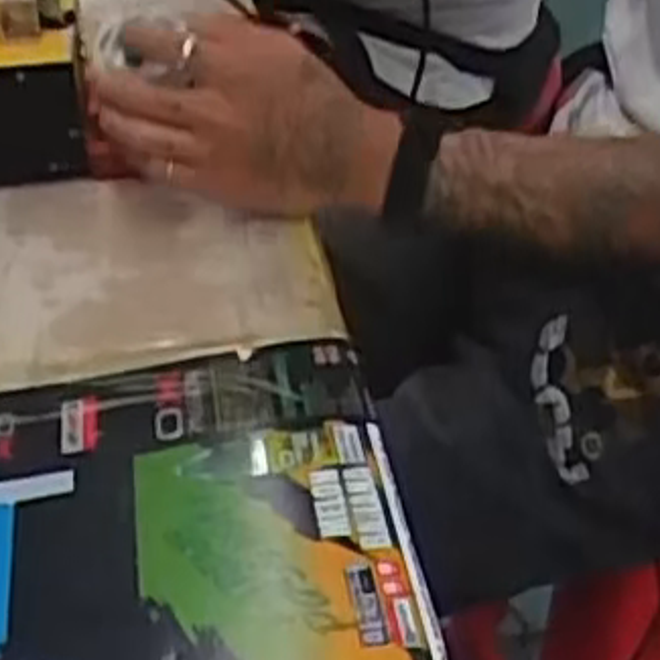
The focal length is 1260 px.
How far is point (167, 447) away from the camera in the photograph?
56.4cm

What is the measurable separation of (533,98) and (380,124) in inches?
27.84

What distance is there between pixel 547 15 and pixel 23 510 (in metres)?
0.893

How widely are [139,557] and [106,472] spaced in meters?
0.063

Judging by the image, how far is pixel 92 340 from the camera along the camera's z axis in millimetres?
643

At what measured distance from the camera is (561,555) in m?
0.789

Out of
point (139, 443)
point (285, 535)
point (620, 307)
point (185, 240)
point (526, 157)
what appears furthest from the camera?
point (620, 307)

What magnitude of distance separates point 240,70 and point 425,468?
0.280 meters

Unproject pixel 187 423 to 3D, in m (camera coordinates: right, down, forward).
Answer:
(-0.066, 0.043, 0.576)

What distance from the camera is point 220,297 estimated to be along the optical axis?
663mm

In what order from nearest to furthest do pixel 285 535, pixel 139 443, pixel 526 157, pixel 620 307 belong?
pixel 285 535, pixel 139 443, pixel 526 157, pixel 620 307

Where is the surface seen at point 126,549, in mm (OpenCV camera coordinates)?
(-84, 91, 513)

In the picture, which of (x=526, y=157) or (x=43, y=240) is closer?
(x=526, y=157)

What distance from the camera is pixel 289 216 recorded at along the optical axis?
714mm

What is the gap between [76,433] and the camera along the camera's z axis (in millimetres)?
586

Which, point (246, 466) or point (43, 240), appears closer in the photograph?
point (246, 466)

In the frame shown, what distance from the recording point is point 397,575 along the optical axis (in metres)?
0.491

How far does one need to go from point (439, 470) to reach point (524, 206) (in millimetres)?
213

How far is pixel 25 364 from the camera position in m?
0.638

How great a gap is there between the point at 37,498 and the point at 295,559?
129 millimetres

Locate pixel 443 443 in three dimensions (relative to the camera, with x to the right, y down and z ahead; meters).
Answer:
(0.072, 0.072, 0.796)

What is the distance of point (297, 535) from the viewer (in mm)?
508
